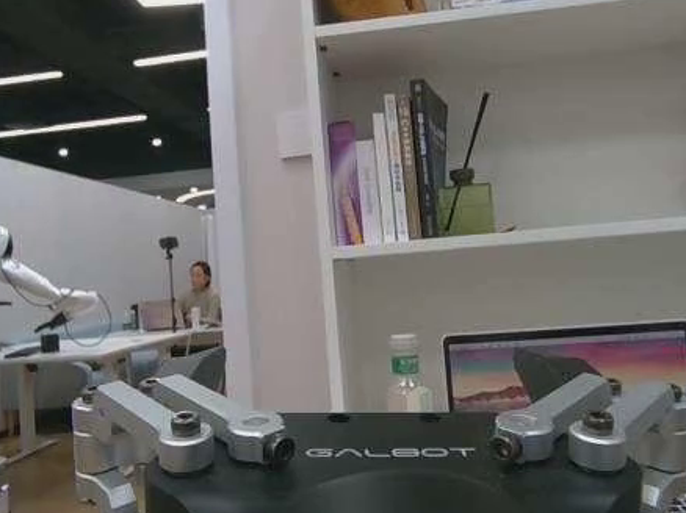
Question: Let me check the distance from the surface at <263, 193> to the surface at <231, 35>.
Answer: 0.32 metres

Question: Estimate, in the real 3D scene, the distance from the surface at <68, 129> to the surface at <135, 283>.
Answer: 2.07 metres

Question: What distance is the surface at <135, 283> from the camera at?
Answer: 5.97 metres

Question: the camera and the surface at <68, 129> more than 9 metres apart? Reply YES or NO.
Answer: NO

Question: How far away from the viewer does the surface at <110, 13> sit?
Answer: 5.89 metres

